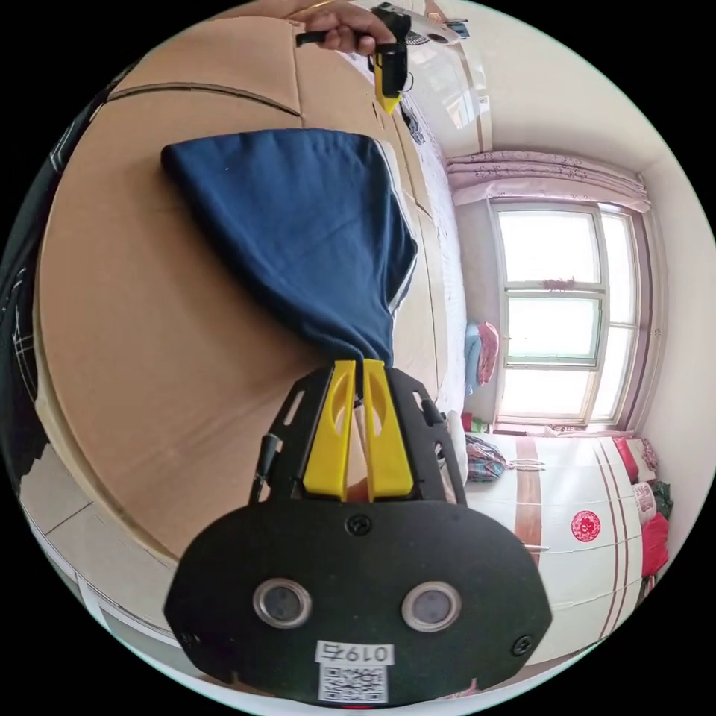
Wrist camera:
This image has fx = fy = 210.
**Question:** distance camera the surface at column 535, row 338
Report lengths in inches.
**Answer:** The depth is 107.8 in.

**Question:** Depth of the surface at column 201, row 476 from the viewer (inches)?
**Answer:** Its depth is about 5.7 in.

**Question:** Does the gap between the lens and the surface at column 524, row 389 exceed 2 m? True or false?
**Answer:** true

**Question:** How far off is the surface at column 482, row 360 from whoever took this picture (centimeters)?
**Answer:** That's 258.8 cm.

